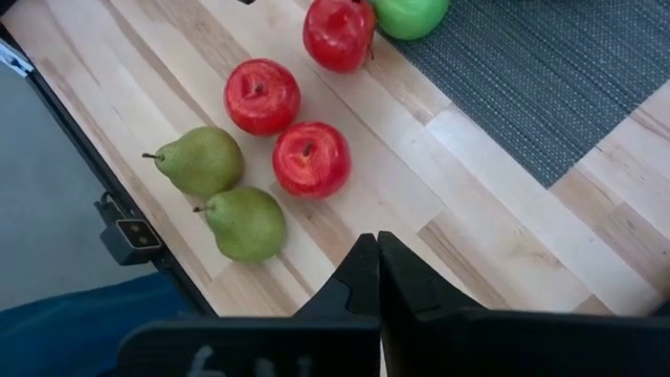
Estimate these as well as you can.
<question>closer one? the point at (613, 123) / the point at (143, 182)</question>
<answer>Measured from the camera, the closer of the point at (613, 123) and the point at (143, 182) is the point at (613, 123).</answer>
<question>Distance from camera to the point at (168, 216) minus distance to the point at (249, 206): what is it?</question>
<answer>The extra depth of the point at (168, 216) over the point at (249, 206) is 8.3 cm.</answer>
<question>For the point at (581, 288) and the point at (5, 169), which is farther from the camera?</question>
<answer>Measured from the camera, the farther of the point at (581, 288) and the point at (5, 169) is the point at (5, 169).</answer>
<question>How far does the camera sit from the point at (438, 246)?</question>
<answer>Relative to the camera, the point at (438, 246) sits at a depth of 36.5 cm.</answer>
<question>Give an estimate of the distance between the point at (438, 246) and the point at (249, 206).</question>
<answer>The straight-line distance between the point at (438, 246) and the point at (249, 206) is 20.2 cm.</answer>
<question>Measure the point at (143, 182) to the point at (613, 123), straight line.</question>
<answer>Between the point at (143, 182) and the point at (613, 123), the distance is 54.6 cm.</answer>
